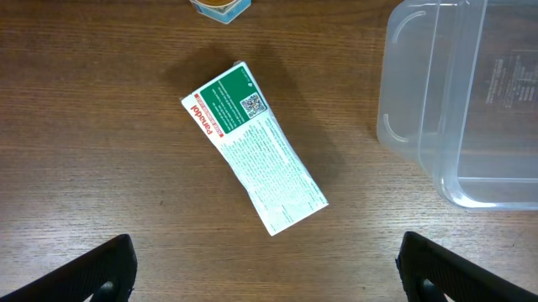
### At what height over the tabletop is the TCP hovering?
13.3 cm

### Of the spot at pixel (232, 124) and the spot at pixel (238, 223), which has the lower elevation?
The spot at pixel (238, 223)

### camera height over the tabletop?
21.8 cm

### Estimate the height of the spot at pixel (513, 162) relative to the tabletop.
0.0 cm

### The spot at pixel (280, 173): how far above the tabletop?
3.1 cm

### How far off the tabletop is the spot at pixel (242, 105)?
2.9 cm

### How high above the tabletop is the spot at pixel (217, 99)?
2.9 cm

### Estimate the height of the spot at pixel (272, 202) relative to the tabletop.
3.1 cm

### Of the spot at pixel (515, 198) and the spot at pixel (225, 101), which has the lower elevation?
The spot at pixel (225, 101)

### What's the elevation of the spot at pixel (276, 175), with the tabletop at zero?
3.1 cm

